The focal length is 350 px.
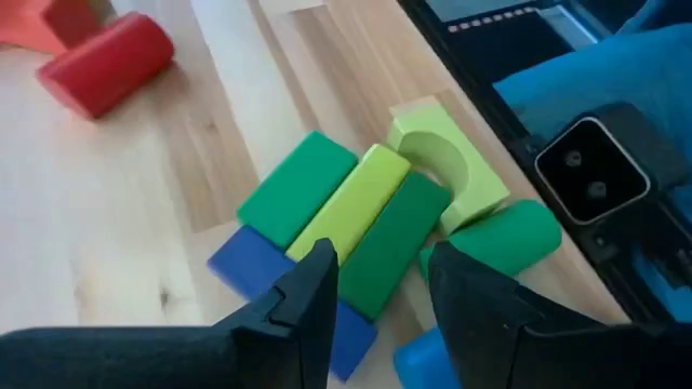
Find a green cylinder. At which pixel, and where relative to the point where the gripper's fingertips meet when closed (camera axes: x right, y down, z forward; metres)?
(503, 238), offset (0.058, -0.001, 0.044)

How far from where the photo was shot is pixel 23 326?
0.468ft

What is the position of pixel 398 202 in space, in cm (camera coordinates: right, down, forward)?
(2.4, 0.2, 17.0)

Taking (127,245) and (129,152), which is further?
(129,152)

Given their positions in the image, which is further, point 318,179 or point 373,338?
point 318,179

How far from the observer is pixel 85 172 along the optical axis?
17.5 centimetres

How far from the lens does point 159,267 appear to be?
159 millimetres

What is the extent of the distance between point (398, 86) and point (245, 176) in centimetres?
11.1

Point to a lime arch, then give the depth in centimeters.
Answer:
(454,162), 17.2 centimeters

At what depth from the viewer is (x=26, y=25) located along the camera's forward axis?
191 millimetres

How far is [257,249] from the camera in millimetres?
153

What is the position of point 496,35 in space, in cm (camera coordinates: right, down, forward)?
(63.7, -70.4, 150.1)

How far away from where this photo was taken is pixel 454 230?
6.54 inches

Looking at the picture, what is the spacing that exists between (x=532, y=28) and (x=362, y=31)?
167.1 centimetres

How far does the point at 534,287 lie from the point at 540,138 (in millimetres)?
91

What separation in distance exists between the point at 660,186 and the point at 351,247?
13.1 centimetres

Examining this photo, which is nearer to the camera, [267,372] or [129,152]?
[267,372]

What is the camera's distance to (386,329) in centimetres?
15.7

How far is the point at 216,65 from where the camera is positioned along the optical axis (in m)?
0.215
